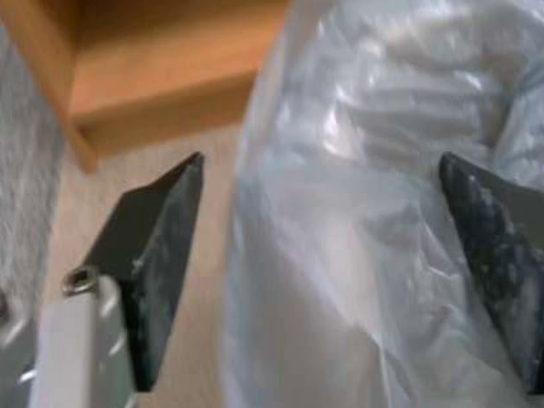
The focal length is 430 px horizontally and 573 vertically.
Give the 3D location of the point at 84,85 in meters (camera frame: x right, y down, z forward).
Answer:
(-0.200, -0.095, 0.454)

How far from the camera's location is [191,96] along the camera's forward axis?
0.445 metres

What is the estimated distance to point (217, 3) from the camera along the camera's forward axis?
49.4 cm

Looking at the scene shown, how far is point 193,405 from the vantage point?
0.361 m

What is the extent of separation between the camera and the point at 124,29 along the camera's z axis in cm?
48.9

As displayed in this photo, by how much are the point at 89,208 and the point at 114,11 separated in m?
0.180

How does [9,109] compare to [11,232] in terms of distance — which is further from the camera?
[9,109]

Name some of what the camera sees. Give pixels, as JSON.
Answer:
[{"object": "bag", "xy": [406, 120]}]

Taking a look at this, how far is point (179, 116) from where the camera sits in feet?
1.559

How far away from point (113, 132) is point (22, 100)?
0.186 metres

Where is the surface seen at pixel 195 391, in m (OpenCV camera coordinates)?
(-0.064, 0.118, 0.367)

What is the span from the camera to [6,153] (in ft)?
1.723

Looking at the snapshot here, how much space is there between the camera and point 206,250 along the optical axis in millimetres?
431

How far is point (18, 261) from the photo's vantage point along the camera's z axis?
0.455 meters

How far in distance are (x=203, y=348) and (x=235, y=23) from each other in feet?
0.869

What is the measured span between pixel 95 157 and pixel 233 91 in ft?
0.557
